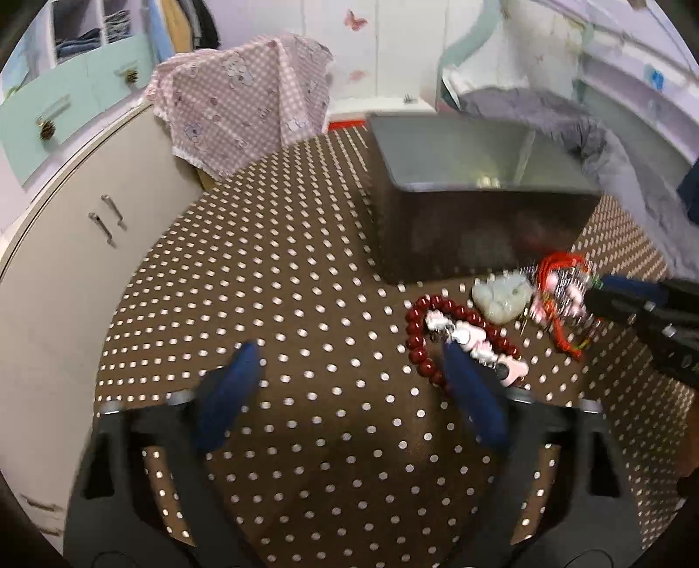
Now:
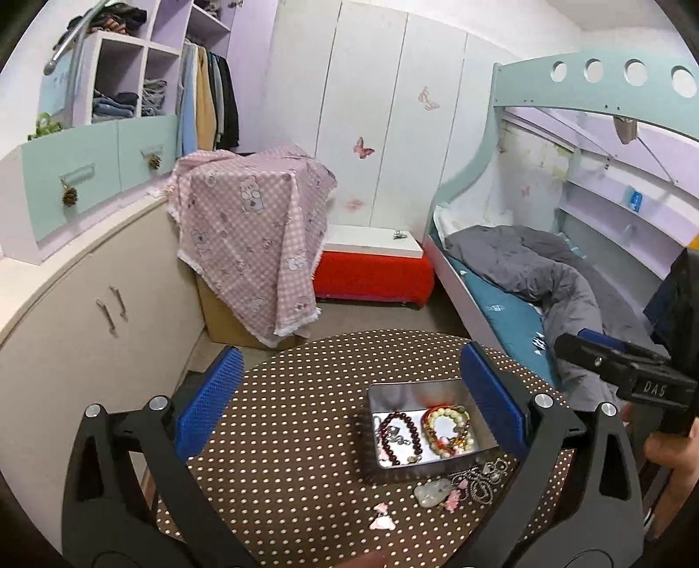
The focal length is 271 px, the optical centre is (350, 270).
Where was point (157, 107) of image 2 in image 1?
[125, 33]
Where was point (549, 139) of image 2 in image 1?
[557, 10]
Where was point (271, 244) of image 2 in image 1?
[268, 113]
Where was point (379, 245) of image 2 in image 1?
[389, 108]
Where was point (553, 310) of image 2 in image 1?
[585, 164]
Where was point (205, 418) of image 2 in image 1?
on the gripper
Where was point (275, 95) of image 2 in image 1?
out of view
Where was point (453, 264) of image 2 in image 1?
hidden
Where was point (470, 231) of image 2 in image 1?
[485, 92]
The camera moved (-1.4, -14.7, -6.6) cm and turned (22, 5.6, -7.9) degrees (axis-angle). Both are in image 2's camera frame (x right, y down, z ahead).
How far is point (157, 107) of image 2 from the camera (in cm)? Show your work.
In image 1: (125, 33)
Lens distortion: too large to triangulate
Depth: about 70.5 cm
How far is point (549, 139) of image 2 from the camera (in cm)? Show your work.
In image 1: (557, 10)
Lens distortion: too large to triangulate
Depth: about 137.5 cm
